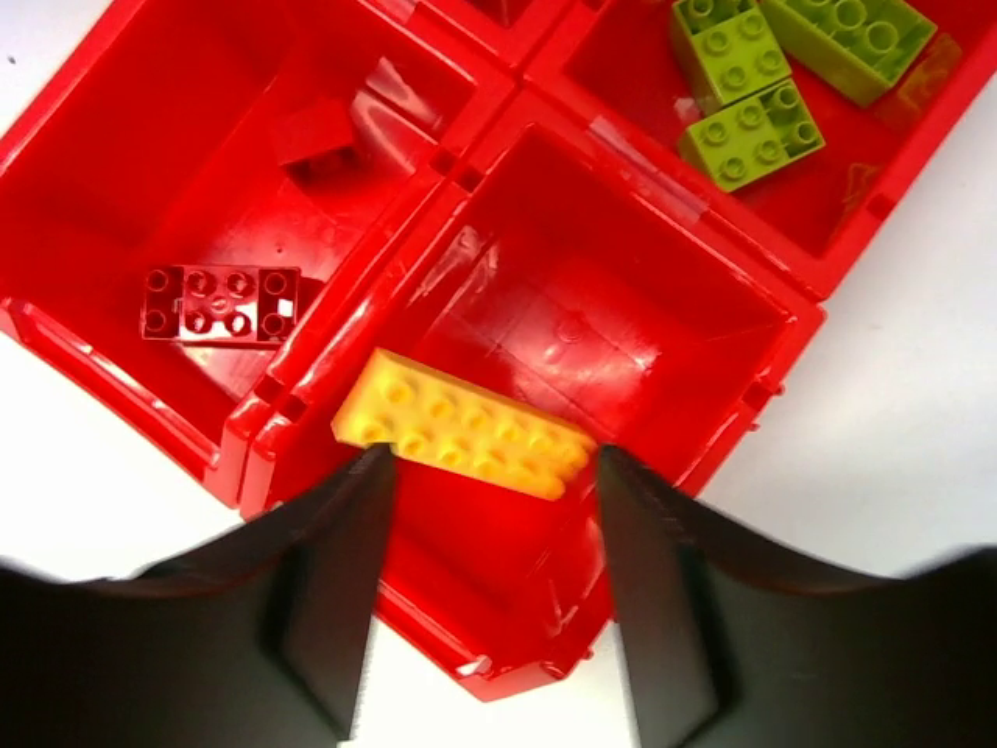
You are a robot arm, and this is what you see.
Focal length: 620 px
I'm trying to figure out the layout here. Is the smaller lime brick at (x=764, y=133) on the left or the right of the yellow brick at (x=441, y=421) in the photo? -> right
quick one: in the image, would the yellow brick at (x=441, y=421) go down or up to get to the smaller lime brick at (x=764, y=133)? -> up
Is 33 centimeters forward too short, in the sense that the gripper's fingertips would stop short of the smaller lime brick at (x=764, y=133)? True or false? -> false
